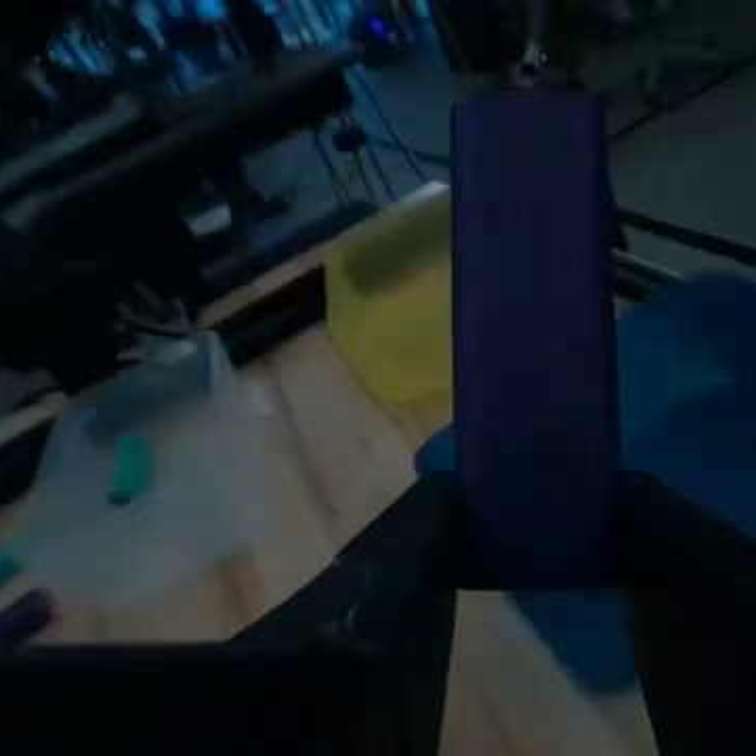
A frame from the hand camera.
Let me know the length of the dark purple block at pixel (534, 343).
7.3 centimetres

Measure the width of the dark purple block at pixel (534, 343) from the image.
2.3 centimetres

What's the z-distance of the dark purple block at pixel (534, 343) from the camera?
9.8 centimetres

